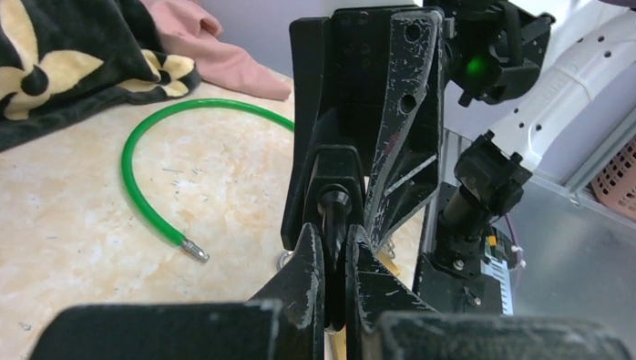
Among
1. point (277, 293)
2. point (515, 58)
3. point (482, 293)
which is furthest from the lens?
point (482, 293)

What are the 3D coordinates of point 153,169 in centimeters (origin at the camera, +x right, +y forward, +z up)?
(-20.2, 49.4, 1.3)

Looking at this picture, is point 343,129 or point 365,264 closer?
point 365,264

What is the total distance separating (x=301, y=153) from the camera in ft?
0.682

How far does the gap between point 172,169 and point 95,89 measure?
15.5 cm

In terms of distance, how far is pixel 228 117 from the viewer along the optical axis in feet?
2.050

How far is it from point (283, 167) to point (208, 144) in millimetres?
110

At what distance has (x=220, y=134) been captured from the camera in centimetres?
58.6

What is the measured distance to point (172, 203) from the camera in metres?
0.461

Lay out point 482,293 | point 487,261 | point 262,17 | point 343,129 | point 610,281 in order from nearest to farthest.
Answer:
point 343,129
point 482,293
point 487,261
point 610,281
point 262,17

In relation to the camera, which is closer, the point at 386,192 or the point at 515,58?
the point at 386,192

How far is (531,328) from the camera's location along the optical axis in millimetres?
35

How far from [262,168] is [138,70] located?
222 mm

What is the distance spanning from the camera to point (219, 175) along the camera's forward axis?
520mm

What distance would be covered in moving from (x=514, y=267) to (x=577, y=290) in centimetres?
10.5

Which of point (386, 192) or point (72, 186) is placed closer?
point (386, 192)

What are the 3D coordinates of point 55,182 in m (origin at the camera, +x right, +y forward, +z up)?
(-0.282, 0.435, -0.003)

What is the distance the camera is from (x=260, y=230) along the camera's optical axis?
18.51 inches

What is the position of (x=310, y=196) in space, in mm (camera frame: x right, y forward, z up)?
(-3, 170, -7)

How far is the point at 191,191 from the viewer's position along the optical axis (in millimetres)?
483

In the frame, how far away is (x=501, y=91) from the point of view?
0.304 metres

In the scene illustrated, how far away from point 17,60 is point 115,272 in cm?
23.9

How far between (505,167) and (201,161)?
0.387 m
